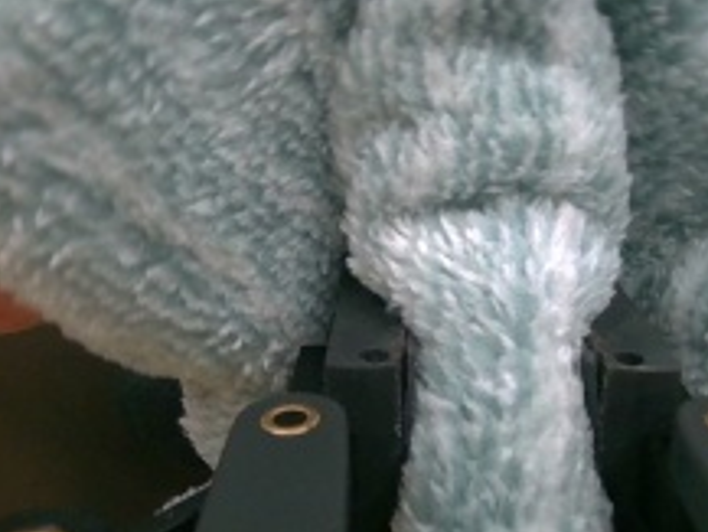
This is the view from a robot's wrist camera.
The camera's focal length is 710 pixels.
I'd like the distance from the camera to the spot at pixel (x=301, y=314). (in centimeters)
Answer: about 9.6 centimeters
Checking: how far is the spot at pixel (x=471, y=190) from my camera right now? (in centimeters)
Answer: about 8.0 centimeters
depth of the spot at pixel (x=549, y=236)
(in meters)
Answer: about 0.080 meters
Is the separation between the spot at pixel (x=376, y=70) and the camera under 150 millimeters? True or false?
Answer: true
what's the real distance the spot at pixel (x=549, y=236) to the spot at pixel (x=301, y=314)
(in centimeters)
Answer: about 3.5 centimeters
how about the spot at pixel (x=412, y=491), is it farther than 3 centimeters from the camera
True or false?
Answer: true
